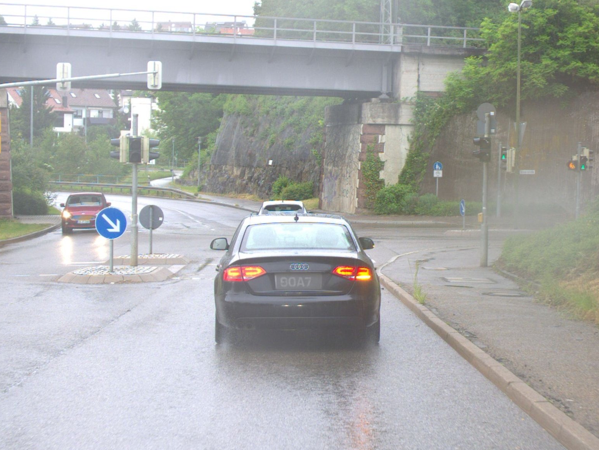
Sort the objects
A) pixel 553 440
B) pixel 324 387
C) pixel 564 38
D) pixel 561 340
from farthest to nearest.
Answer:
pixel 564 38 > pixel 561 340 > pixel 324 387 > pixel 553 440

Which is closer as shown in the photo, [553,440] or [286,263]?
[553,440]

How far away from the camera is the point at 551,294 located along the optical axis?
844 inches

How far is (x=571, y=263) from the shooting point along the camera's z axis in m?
22.1

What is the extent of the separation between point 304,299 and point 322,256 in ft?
1.47

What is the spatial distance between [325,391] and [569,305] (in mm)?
8701

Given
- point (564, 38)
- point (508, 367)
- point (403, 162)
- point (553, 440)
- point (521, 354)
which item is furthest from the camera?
point (403, 162)

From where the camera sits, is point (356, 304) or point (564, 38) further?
point (564, 38)

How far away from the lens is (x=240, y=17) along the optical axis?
203 ft

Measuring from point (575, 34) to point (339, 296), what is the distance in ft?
163

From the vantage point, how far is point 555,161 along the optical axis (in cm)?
6041

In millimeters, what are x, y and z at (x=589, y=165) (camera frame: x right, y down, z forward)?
(10681, -2181, 48568)

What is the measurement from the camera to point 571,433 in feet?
27.4

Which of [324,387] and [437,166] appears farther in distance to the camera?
[437,166]

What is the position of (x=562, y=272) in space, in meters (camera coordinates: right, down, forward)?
(4.42, 0.79, 22.15)

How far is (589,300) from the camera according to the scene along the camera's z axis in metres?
17.3

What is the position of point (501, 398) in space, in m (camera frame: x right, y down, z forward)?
(1.62, 1.38, 10.55)

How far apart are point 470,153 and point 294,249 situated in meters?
50.5

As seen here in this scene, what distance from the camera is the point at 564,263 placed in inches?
872

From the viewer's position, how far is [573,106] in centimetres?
6033

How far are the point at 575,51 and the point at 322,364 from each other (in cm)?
4970

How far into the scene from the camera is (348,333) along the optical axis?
42.8 feet

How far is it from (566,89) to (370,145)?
1051 cm
